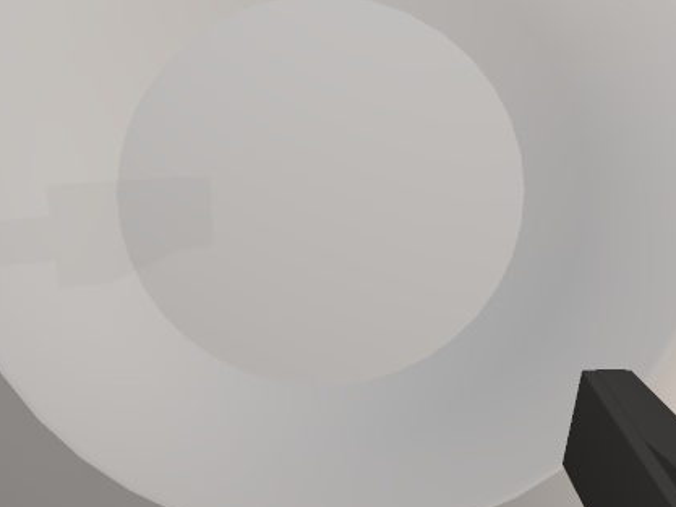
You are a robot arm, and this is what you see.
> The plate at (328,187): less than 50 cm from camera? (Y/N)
Y.
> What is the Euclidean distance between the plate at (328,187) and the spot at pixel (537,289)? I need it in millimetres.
67
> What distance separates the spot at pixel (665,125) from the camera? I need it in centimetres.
20.3
